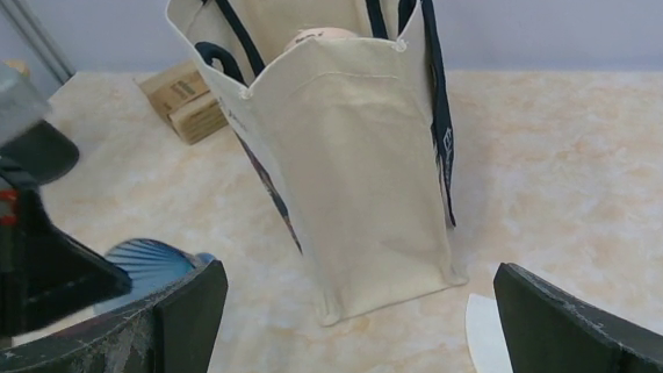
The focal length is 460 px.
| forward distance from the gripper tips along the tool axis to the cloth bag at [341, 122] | 0.181 metres. |
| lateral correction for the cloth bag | Left. |
